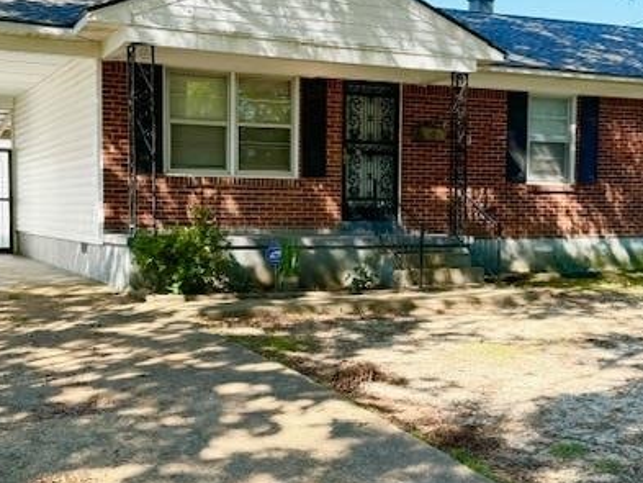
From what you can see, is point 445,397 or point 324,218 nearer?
point 445,397

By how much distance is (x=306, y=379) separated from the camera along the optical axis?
580cm

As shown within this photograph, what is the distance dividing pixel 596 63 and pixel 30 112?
1005 cm

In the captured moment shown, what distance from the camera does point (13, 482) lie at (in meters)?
3.74

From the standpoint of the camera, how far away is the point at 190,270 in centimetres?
970

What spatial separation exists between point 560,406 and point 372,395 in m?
1.20

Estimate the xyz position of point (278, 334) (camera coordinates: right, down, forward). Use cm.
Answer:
(-40, 87, 772)

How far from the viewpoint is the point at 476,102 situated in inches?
509

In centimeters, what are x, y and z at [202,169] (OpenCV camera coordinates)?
(-163, -98, 1130)

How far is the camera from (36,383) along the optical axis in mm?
5581

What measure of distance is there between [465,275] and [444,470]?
25.2ft

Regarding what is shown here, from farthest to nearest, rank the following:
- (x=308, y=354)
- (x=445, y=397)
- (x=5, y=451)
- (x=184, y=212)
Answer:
(x=184, y=212) > (x=308, y=354) > (x=445, y=397) > (x=5, y=451)

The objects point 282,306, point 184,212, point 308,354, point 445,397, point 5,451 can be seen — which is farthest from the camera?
point 184,212

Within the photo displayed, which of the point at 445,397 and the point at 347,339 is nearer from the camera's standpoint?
the point at 445,397

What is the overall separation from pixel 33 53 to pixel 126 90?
1.20 metres

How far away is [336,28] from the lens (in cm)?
1087

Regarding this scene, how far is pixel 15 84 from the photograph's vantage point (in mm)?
14322

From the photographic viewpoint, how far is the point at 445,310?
9720mm

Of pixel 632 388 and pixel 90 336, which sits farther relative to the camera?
pixel 90 336

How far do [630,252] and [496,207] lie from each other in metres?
2.80

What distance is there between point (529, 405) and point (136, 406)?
8.15 feet

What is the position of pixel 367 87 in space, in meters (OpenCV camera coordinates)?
(0.67, -2.26, 12.24)

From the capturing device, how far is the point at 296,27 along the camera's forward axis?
10639 millimetres
